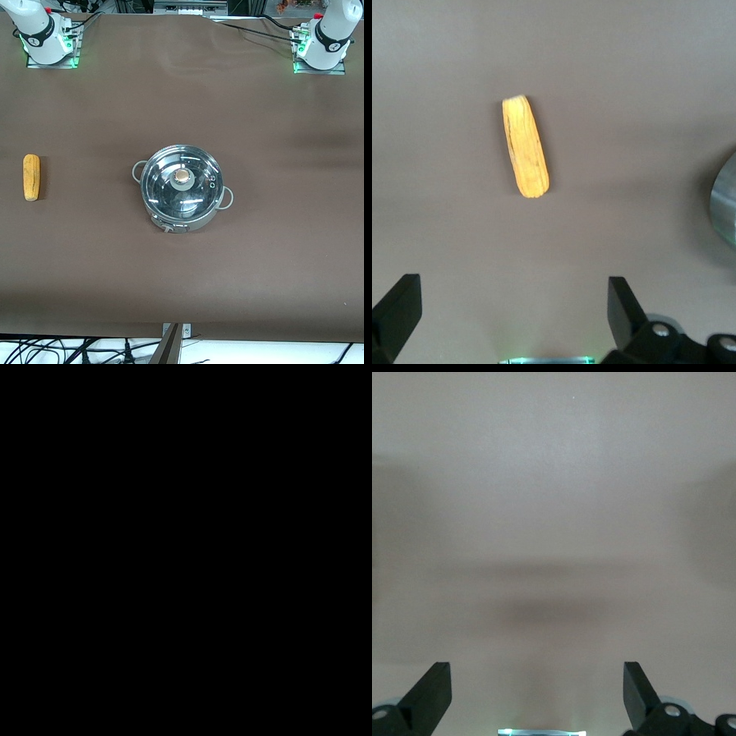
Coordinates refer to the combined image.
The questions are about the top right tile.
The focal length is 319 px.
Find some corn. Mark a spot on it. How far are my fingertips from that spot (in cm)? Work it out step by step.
Where the fingertips would meet: at (517, 284), depth ~ 16.4 cm
Corn: at (526, 146), depth ~ 46.1 cm
Forward = object depth - fingertip depth = 46.1 - 16.4 = 29.7 cm
Right of the fingertips ~ -0.7 cm
Down from the fingertips ~ -9.1 cm
Straight-line distance = sqrt(forward**2 + right**2 + down**2) = sqrt(29.7**2 + (-0.7)**2 + (-9.1)**2) = 31.1 cm
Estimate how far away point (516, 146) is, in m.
0.46
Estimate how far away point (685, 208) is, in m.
0.54
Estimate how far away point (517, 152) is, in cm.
46.4
